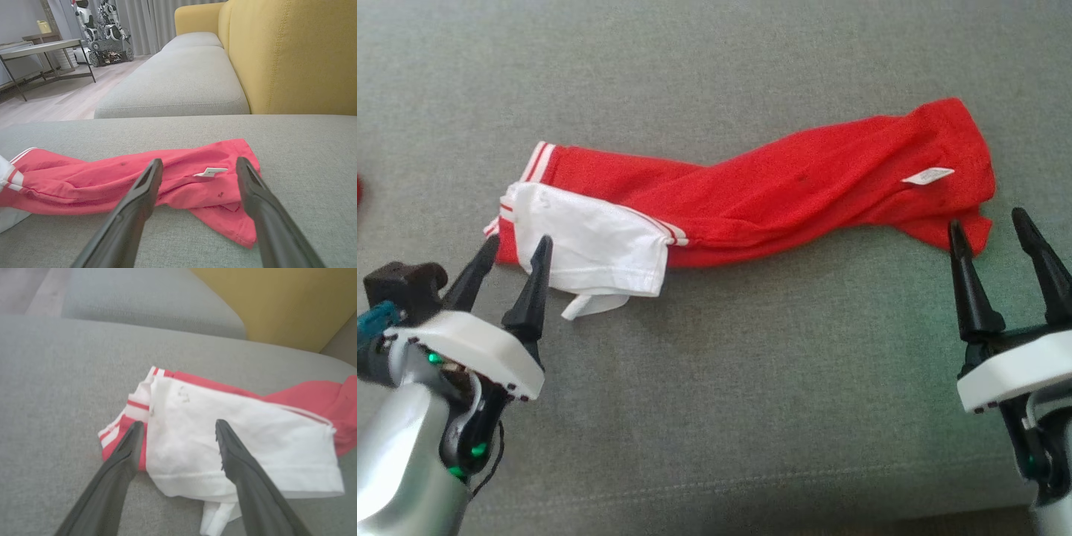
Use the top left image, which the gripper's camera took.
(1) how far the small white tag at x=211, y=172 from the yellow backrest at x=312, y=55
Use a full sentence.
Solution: As the crow flies, the small white tag at x=211, y=172 to the yellow backrest at x=312, y=55 is 17 inches.
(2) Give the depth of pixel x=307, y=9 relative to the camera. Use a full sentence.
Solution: The distance between the camera and pixel x=307, y=9 comes out to 16 inches.
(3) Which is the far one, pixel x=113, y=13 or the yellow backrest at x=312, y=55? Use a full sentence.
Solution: Of the two, pixel x=113, y=13 and the yellow backrest at x=312, y=55, the farther is pixel x=113, y=13.
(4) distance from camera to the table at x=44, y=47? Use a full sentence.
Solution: Looking through the camera, the table at x=44, y=47 is about 72 inches away.
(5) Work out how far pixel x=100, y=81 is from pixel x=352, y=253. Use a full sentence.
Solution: Measured point to point, pixel x=100, y=81 and pixel x=352, y=253 are 100 inches apart.
